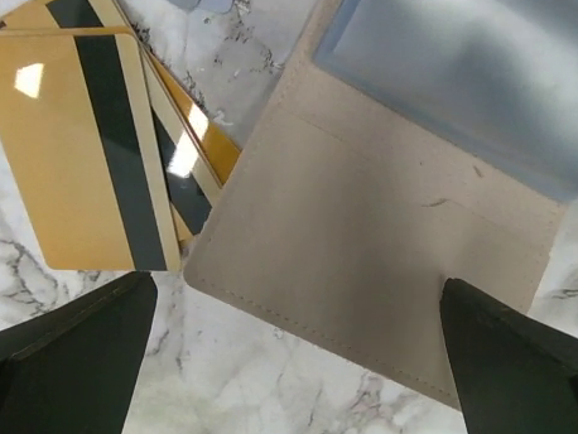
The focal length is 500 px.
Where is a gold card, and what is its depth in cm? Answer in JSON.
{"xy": [64, 93], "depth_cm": 15.5}
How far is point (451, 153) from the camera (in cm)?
15.0
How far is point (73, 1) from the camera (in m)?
0.143
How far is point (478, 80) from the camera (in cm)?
13.1
